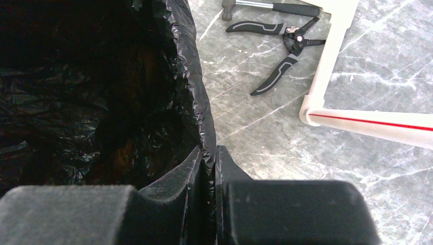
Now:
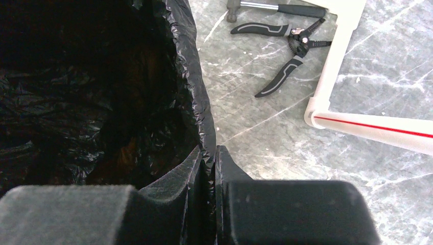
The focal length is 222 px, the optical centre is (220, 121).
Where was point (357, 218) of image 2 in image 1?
on the gripper
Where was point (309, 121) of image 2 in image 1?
[304, 119]
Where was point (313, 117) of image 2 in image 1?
[308, 114]
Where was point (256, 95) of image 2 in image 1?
[251, 93]
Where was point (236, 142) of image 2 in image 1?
[232, 140]
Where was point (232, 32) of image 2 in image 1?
[227, 31]
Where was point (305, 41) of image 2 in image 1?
[300, 40]
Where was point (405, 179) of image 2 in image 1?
[398, 175]
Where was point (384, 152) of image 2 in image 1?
[377, 150]
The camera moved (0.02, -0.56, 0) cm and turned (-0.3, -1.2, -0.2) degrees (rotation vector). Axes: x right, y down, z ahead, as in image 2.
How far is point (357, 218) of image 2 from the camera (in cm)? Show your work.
Same point in image 1: it moves with the camera, so can't triangulate
Depth ≈ 3.0 cm
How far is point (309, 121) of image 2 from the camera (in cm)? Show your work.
Same point in image 1: (304, 119)
Lens distortion: small
Corrected for the turn = (304, 119) rotated by (0.3, 1.2, 0.2) degrees = (309, 118)
Shift in y = 118 - 121 = -3 px, too small to triangulate
Depth ≈ 37.5 cm
